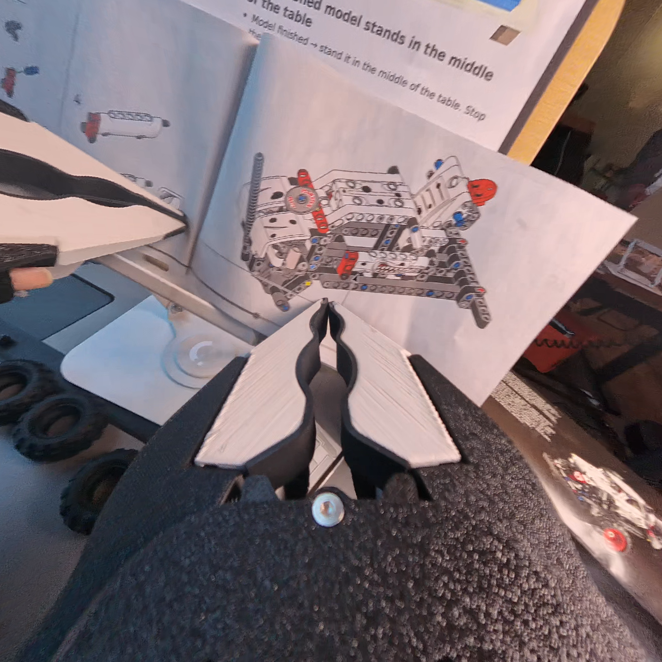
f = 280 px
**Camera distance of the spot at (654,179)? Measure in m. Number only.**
1.287

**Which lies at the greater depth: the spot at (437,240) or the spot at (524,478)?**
spot at (437,240)

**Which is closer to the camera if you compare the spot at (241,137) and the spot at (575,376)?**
spot at (241,137)

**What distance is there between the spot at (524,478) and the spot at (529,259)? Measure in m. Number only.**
0.101

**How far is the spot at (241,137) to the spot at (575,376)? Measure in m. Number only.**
2.272

